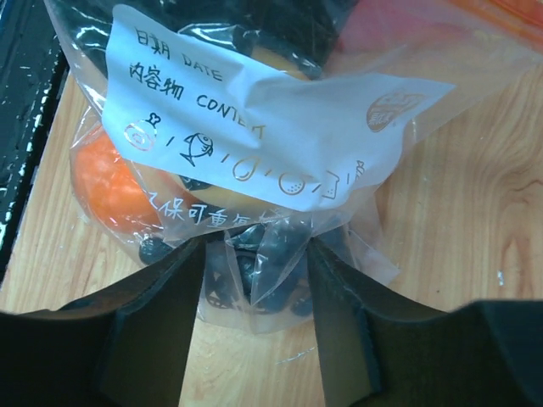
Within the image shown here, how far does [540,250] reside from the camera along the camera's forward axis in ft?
0.71

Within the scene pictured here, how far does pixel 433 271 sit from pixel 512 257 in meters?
0.05

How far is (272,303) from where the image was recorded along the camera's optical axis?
0.18 metres

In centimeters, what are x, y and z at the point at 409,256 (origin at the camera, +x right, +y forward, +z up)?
(9.6, 22.5, -3.8)

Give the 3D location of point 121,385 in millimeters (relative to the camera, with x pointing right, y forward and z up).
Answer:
(-32, 71, -40)

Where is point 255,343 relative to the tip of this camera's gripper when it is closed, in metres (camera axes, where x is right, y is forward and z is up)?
(-0.003, 0.078, -0.079)

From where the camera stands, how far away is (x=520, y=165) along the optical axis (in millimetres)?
225

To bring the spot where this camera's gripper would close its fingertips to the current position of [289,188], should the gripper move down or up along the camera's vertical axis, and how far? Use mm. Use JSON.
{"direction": "up", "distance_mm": 24}

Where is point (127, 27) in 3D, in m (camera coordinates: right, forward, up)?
(-0.040, 0.092, 0.049)

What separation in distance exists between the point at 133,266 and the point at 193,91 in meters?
0.18

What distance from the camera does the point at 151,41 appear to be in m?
0.09

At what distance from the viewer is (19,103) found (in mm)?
277

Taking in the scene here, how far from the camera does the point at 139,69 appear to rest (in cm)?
9.7

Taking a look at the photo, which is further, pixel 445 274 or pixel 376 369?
pixel 445 274

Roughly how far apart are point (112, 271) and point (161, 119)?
18.3 cm

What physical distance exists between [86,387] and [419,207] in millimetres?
220

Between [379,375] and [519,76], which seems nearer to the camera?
[379,375]

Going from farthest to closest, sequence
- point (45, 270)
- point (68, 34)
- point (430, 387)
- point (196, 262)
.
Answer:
point (45, 270), point (196, 262), point (68, 34), point (430, 387)

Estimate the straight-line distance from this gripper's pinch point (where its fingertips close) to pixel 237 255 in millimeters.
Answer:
16

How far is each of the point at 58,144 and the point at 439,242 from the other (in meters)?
0.30

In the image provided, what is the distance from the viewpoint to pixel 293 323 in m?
0.21

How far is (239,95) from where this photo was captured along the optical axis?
102 mm

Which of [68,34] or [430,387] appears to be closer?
[430,387]

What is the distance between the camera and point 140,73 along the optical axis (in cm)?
9.7

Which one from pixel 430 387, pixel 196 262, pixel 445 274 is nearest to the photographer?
pixel 430 387

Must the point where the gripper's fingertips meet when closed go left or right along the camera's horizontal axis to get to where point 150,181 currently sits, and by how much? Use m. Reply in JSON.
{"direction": "left", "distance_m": 0.037}

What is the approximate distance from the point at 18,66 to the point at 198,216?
0.27 m
